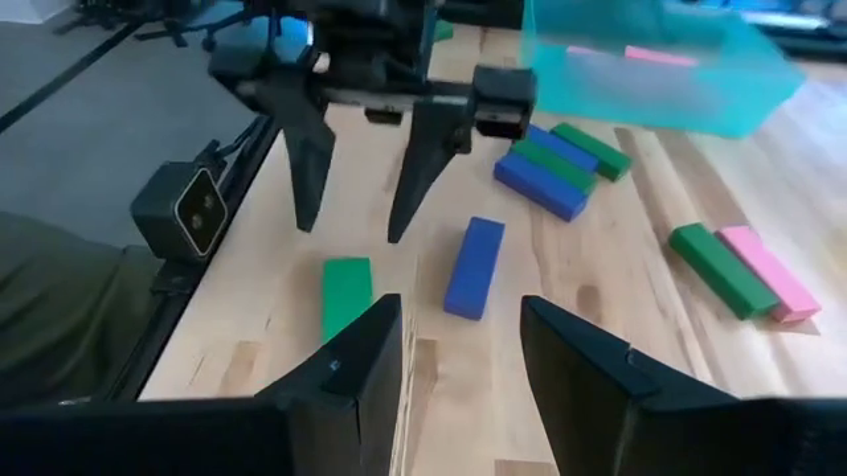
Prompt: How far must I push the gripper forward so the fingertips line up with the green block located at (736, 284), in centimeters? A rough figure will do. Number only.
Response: 16

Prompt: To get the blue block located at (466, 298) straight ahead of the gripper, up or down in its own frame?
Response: down

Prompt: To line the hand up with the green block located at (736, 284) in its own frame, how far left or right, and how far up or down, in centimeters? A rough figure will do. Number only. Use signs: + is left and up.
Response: (-19, -7)

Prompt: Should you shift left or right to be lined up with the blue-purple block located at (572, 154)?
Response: right

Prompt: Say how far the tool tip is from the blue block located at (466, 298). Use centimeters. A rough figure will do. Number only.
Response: 15

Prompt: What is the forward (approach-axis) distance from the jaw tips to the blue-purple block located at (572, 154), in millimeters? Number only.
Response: 277

